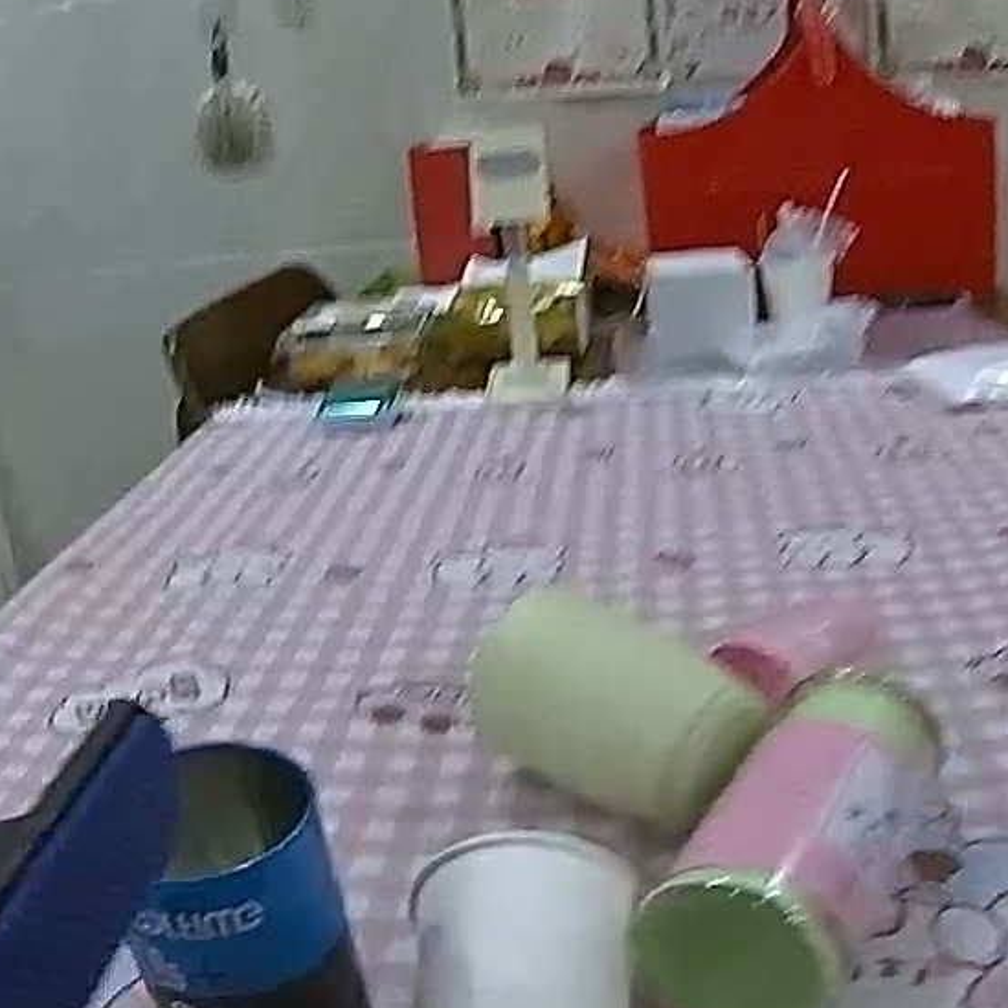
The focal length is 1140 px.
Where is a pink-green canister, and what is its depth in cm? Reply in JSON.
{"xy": [788, 876], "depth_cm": 30.8}
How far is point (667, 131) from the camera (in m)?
1.25
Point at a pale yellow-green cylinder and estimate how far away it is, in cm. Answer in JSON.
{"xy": [584, 694], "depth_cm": 42.5}
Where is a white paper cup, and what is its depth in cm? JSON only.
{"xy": [524, 918], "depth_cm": 30.3}
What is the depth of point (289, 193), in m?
1.49
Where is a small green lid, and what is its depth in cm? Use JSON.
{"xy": [728, 952], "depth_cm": 31.1}
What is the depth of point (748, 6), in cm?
138.9
